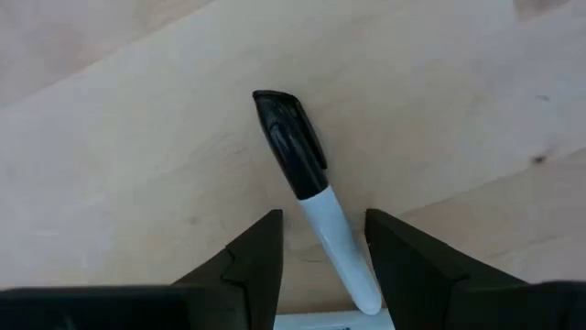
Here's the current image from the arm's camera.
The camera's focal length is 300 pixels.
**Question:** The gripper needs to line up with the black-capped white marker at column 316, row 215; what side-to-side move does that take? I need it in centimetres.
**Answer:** left: 0.3

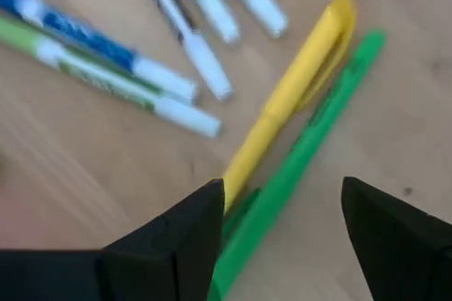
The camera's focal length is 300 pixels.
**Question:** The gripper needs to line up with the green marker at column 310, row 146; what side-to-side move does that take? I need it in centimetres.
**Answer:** right: 1.3

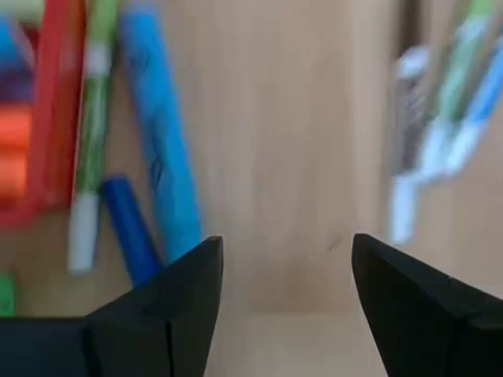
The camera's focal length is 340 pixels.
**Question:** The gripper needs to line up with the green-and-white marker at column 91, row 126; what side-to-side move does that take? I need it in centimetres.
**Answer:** left: 7.4

